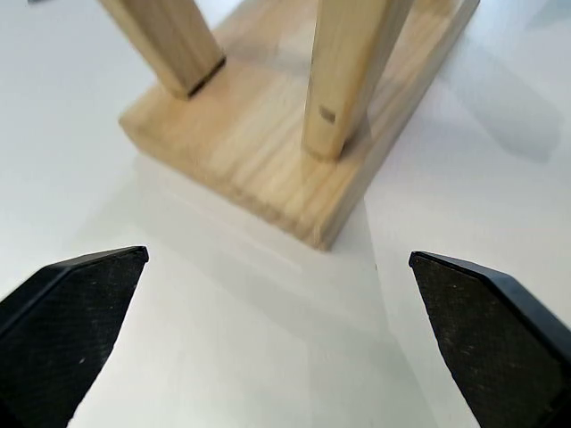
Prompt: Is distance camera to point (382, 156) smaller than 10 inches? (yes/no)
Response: Yes.

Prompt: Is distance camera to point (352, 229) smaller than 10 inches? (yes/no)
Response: Yes.

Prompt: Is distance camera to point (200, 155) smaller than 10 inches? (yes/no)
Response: Yes.

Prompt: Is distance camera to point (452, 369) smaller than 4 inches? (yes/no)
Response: Yes.

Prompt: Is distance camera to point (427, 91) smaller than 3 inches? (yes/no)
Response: No.

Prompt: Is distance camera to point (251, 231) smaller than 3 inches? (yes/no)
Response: No.

